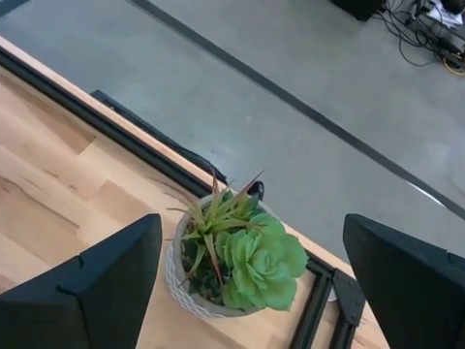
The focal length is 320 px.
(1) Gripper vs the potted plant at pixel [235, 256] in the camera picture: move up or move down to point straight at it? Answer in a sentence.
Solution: Head down to aim at the potted plant at pixel [235, 256].
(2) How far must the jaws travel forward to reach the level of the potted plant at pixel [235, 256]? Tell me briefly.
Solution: 6.1 inches or so.
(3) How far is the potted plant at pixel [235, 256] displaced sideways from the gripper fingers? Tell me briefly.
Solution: 0.3 inches left.
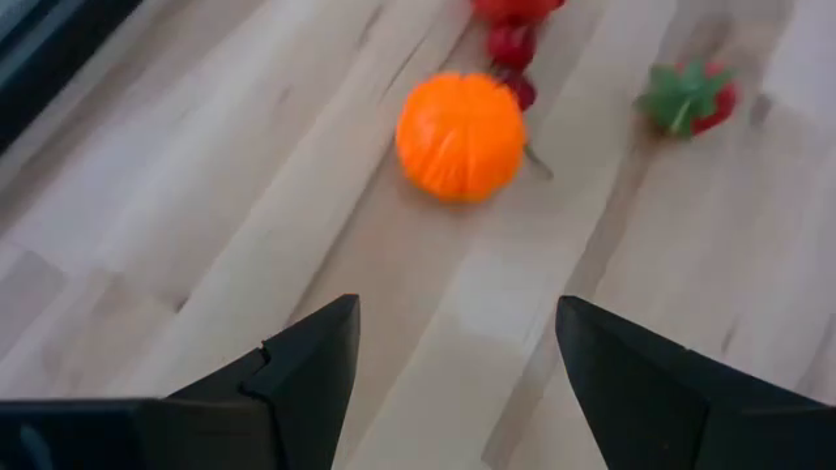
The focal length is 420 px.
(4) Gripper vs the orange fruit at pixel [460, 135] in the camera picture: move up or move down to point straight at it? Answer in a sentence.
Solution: Head up to aim at the orange fruit at pixel [460, 135].
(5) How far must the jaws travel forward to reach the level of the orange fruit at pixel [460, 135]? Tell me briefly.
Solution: 2.4 inches or so.
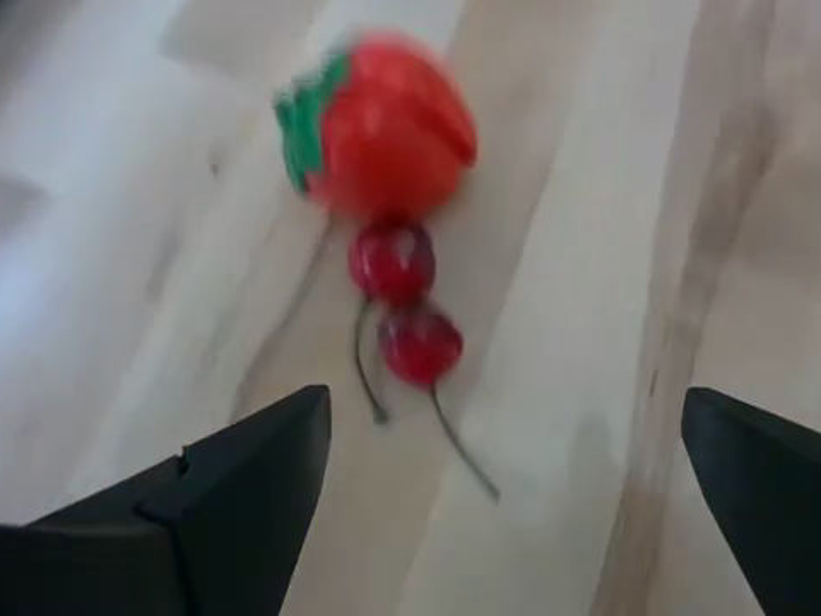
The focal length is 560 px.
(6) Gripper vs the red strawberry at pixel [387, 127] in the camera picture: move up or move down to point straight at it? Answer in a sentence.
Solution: Head up to aim at the red strawberry at pixel [387, 127].
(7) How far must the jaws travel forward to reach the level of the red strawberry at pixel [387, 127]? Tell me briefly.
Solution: 1.5 inches or so.
